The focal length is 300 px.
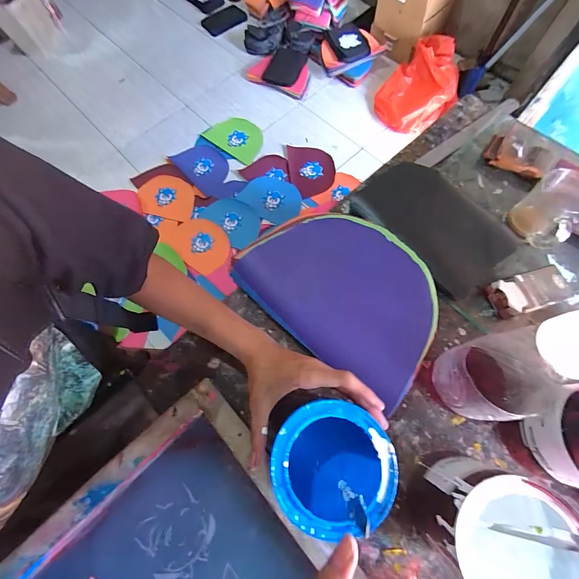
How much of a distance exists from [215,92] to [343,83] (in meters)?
0.68

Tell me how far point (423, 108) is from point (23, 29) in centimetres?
224.6

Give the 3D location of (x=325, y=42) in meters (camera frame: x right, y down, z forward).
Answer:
(0.182, -1.245, 1.509)

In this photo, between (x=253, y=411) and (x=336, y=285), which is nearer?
(x=253, y=411)

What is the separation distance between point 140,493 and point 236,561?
5.69 inches

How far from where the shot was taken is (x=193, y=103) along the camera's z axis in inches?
62.73

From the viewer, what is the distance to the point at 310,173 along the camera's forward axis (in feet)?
4.40

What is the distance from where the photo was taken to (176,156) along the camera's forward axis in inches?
56.23

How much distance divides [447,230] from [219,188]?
1.08m

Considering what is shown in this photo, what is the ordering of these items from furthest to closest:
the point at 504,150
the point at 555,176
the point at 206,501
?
1. the point at 504,150
2. the point at 555,176
3. the point at 206,501

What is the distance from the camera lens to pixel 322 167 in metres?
1.35

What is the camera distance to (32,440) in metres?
0.27

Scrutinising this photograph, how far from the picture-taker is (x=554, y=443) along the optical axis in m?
0.32

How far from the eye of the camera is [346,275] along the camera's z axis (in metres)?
0.50

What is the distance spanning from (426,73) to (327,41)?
1.801 ft

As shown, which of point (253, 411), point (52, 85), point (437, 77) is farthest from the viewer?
point (52, 85)

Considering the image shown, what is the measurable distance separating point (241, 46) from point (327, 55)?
56.5 cm

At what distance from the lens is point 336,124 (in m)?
1.43

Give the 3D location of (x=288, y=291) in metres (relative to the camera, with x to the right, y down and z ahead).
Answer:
(-0.002, 0.003, 0.525)

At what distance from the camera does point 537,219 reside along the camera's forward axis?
457 mm

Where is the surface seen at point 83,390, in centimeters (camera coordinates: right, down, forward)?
(-26.6, 13.1, 38.7)

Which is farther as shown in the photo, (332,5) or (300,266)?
(332,5)
